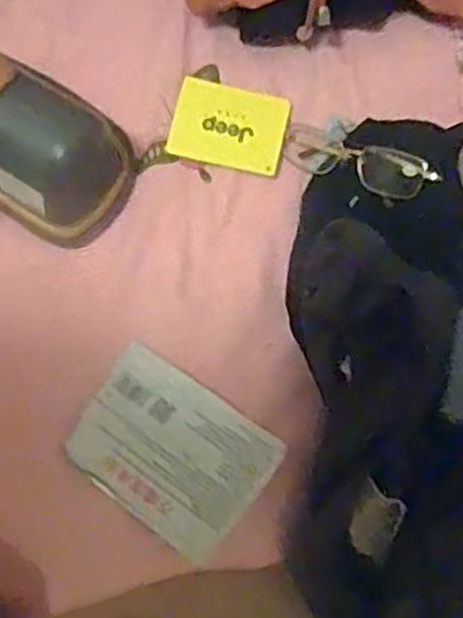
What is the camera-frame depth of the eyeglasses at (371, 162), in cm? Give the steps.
Edge pixels: (285, 139), (438, 182)
Physical size parallel to the image plane: about 12.2 cm
Size in the image = sqrt((438 - 285)^2 + (182 - 139)^2) = 159 px
Focal length: about 750 px
Depth = focal length * physical size / size in the image = 750 * 12.2 / 159 = 57.5 cm
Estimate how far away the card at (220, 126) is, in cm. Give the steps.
Edge pixels: (172, 113), (284, 139)
Physical size parallel to the image plane: about 9.1 cm
Size in the image = sqrt((284 - 172)^2 + (139 - 113)^2) = 115 px
Depth = focal length * physical size / size in the image = 750 * 9.1 / 115 = 59.3 cm
